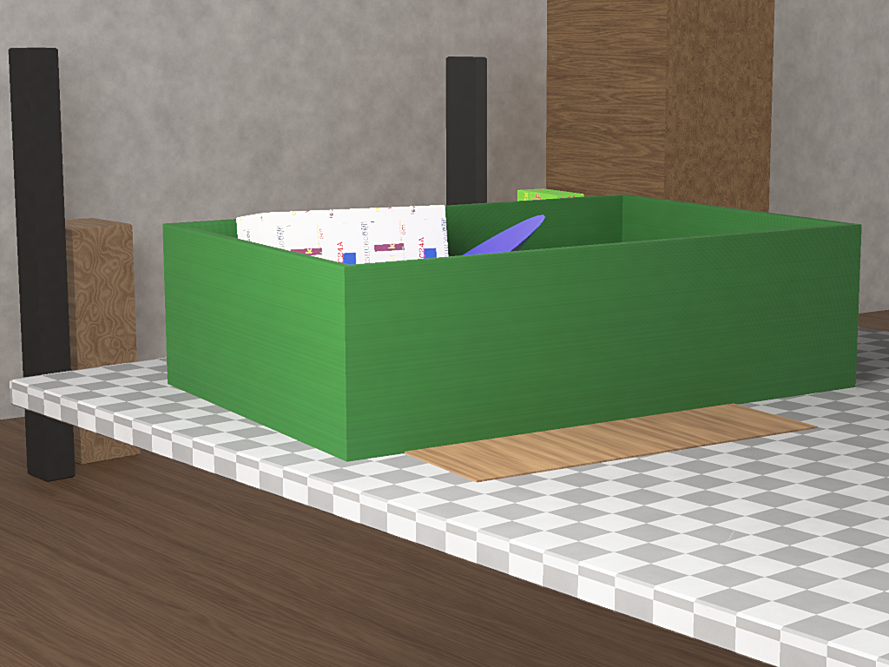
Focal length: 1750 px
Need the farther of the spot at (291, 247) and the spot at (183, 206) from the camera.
the spot at (183, 206)
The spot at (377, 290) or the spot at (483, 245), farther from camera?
the spot at (483, 245)
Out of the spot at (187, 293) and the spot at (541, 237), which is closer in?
the spot at (187, 293)
